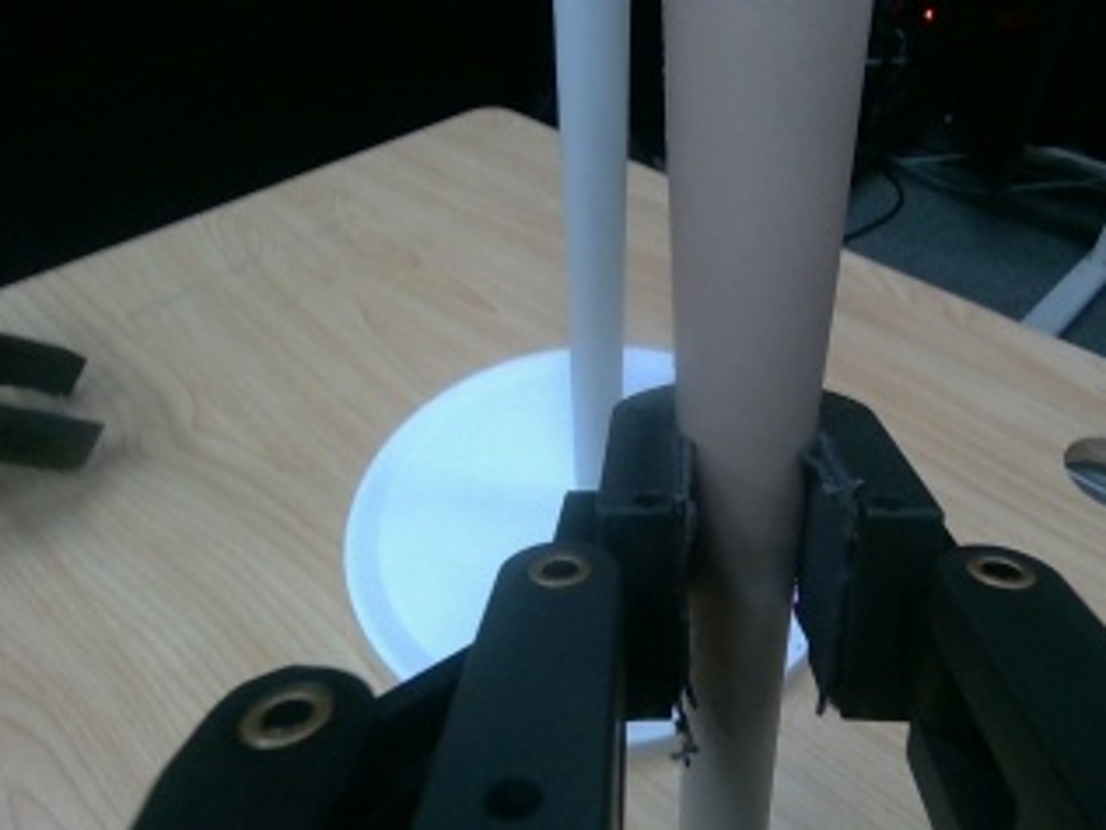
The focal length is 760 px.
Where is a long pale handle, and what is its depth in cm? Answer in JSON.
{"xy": [586, 99], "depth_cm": 20.8}
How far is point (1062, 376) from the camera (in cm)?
41.0
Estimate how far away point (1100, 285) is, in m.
1.46
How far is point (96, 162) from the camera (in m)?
1.17
